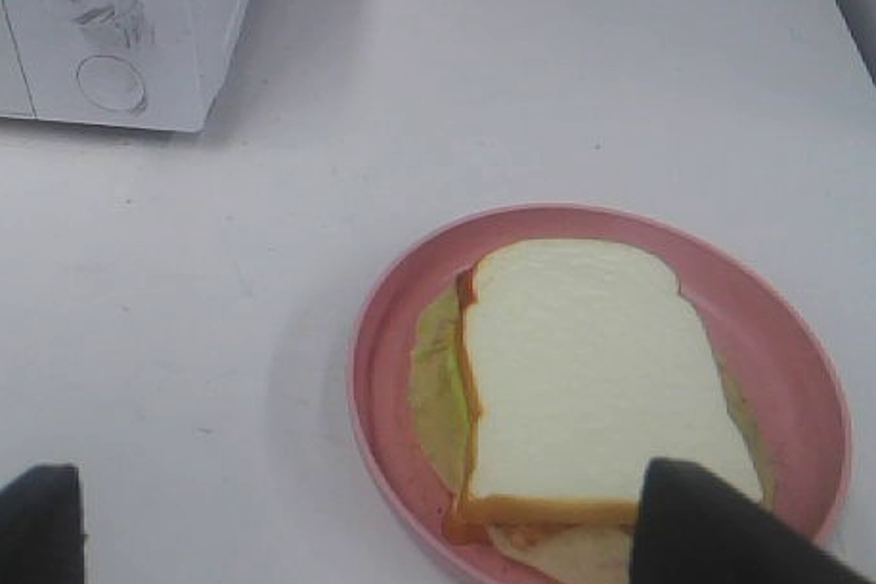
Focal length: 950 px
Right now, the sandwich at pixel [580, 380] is 27.6 centimeters from the gripper tips.
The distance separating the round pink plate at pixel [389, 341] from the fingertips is 31.1 centimeters.
